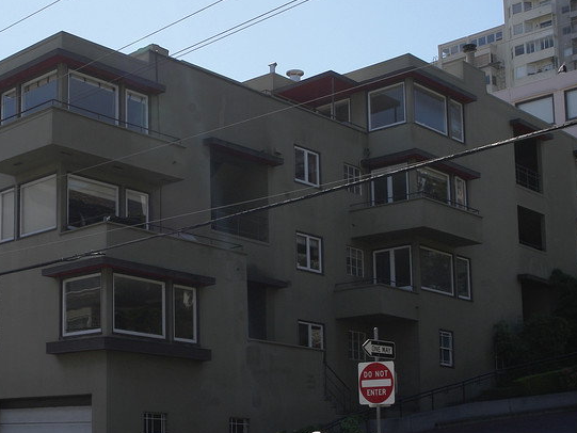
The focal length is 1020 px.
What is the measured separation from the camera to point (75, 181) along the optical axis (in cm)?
2639

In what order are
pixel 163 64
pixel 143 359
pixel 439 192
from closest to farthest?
pixel 143 359 < pixel 163 64 < pixel 439 192

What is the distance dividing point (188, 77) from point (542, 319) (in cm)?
1726

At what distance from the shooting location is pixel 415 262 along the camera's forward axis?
3503cm

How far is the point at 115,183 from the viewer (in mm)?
27415

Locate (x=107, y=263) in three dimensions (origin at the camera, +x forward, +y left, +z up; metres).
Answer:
(24.05, 4.32, -1.13)

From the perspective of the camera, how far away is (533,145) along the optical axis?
143ft

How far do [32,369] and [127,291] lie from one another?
340 cm

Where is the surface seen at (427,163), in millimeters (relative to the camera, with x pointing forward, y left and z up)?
(15622, -2095, 798)

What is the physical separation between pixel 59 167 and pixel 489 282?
61.5 feet

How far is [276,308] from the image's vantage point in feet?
103

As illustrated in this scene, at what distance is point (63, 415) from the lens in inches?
992

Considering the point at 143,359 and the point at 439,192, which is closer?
the point at 143,359

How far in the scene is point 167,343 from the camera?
82.7 feet

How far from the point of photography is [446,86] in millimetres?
36761

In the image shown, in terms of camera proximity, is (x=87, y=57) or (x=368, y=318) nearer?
(x=87, y=57)

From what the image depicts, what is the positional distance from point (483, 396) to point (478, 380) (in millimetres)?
1640

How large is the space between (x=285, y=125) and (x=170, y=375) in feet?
35.4

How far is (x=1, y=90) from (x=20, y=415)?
900cm

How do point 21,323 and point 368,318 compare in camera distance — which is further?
point 368,318

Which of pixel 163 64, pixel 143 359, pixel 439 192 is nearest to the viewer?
pixel 143 359

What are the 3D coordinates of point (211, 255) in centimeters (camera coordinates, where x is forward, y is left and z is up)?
(2719, 206, -104)

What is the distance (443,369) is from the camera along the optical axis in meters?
35.5
